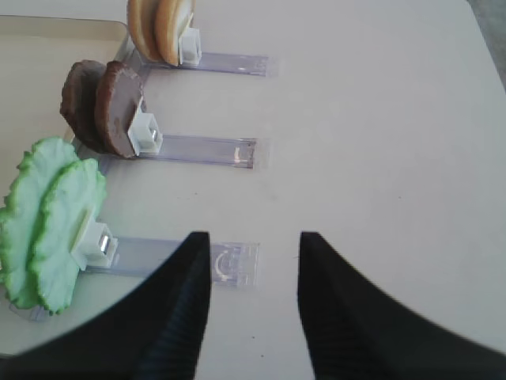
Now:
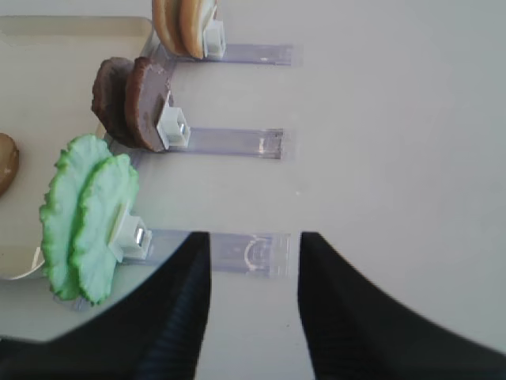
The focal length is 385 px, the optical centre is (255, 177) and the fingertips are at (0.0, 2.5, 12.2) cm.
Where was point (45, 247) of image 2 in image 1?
[2, 251]
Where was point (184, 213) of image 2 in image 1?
[153, 221]
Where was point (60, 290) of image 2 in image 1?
[17, 297]
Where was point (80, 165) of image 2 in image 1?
[45, 168]
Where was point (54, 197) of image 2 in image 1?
[14, 200]
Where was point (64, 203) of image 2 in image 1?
[25, 207]
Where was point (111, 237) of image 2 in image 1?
[74, 243]
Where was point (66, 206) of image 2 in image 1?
[27, 209]
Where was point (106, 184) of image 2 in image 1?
[71, 189]
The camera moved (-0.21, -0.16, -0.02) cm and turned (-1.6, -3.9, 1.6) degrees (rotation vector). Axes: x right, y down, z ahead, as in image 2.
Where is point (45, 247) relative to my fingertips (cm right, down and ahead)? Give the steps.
Same point in image 1: (2, 251)
Lens distortion: small
With the camera's turn undone = (2, 251) rotated by (1.6, 3.9, -1.6) degrees = (41, 244)
Disparity in x = 41 - 45 = -4 px, too small to triangulate
Depth: about 23.3 cm
Right of the camera = (x - centre x) * depth / focal length = (45 - 255) * 23.3 / 385 = -12.7 cm
Down from the camera = (y - centre y) * depth / focal length = (247 - 177) * 23.3 / 385 = 4.2 cm
Offset = (right, down, depth) - fingertips = (-12.7, 4.2, 23.3) - (0.0, 2.5, 12.2) = (-12.7, 1.7, 11.1) cm
Between the fingers? no
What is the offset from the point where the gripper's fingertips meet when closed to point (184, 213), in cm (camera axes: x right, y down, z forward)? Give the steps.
Same point in image 1: (153, 221)
Lens distortion: small
With the camera's turn undone = (153, 221) rotated by (1.6, 3.9, -1.6) degrees = (182, 212)
Disparity in x = 182 - 184 = -2 px, too small to triangulate
Depth: about 37.1 cm
Right of the camera = (x - centre x) * depth / focal length = (184 - 255) * 37.1 / 385 = -6.8 cm
Down from the camera = (y - centre y) * depth / focal length = (213 - 177) * 37.1 / 385 = 3.5 cm
Offset = (right, down, depth) - fingertips = (-6.8, 3.5, 37.1) - (0.0, 2.5, 12.2) = (-6.8, 1.0, 24.9) cm
Between the fingers? no
